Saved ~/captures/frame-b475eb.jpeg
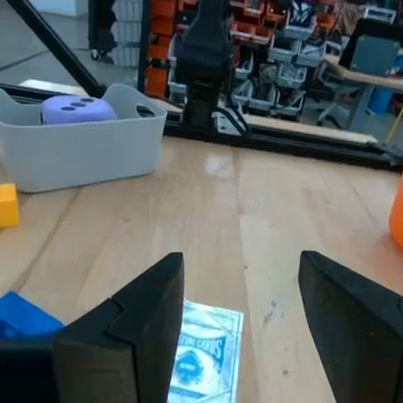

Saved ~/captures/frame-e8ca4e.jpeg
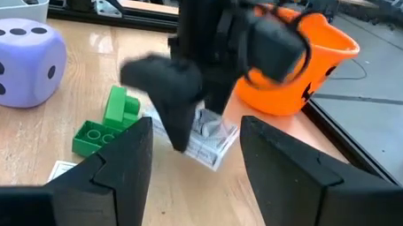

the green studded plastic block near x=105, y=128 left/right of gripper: left
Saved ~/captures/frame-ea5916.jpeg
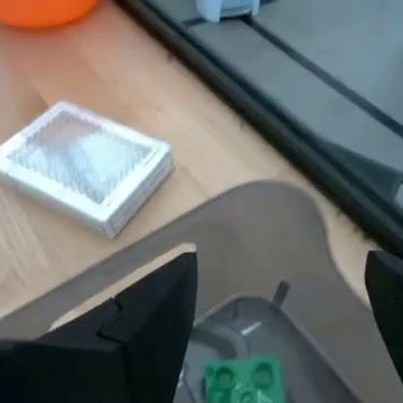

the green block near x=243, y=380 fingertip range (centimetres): 6.6
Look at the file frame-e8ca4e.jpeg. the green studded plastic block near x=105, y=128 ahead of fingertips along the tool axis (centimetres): 16.5
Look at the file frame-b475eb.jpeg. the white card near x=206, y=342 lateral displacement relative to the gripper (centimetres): left 1.0
